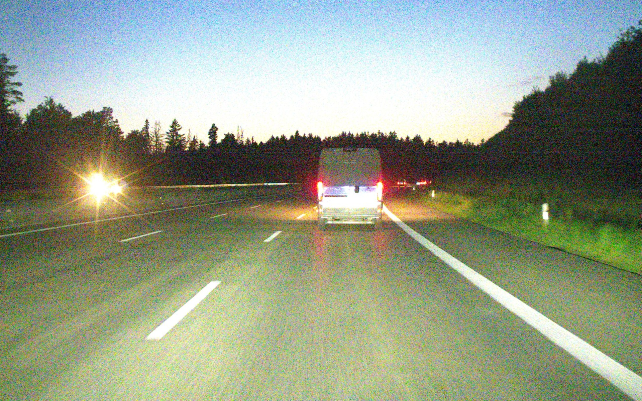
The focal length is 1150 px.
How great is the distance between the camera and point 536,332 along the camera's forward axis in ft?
38.4

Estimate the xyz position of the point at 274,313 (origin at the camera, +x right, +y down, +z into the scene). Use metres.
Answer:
(-0.50, 1.33, 13.09)

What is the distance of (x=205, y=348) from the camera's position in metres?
10.4

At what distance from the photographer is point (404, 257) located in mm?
22606

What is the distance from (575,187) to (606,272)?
97.8 feet

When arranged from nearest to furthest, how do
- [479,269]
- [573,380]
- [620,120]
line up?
[573,380] < [479,269] < [620,120]

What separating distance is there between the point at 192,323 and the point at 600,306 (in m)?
5.26

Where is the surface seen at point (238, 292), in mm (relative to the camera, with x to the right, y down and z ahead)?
(-1083, 1288, 15504)

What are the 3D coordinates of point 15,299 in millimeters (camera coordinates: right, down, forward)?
(-3791, 1277, 14302)

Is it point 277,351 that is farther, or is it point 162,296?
point 162,296

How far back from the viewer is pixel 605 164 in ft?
162

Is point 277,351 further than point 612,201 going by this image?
No

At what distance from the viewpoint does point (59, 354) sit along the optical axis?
1011 cm

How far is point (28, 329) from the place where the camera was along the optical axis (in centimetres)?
1163

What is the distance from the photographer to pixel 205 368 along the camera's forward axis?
30.2 ft

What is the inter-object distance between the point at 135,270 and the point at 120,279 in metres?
1.48

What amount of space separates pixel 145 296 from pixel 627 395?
26.6 ft

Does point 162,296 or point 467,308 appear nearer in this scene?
point 467,308

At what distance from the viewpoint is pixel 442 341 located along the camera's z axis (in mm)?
10981

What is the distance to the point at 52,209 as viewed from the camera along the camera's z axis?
130ft

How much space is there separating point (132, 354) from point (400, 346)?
2486mm

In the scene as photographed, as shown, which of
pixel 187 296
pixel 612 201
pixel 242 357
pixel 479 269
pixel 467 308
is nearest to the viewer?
pixel 242 357

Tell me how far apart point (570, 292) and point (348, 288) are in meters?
3.08
